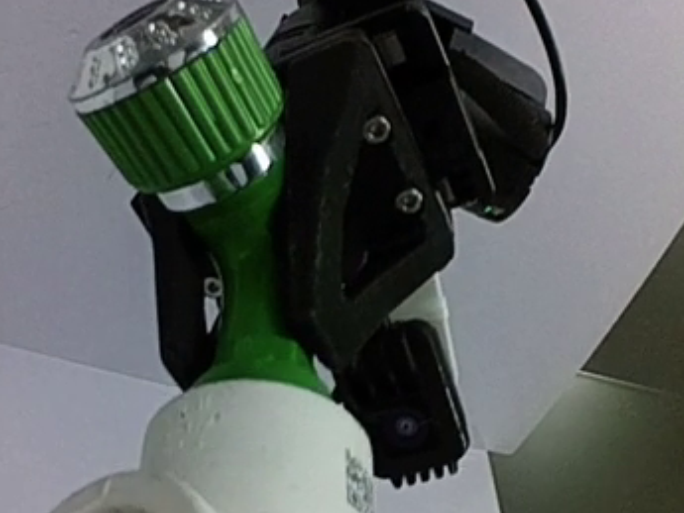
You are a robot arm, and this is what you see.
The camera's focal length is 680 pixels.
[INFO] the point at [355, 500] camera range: 92mm
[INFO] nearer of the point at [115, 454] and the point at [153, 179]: the point at [153, 179]
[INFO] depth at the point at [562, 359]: 970mm
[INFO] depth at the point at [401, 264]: 161mm
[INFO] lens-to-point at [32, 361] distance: 908mm
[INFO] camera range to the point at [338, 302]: 128mm
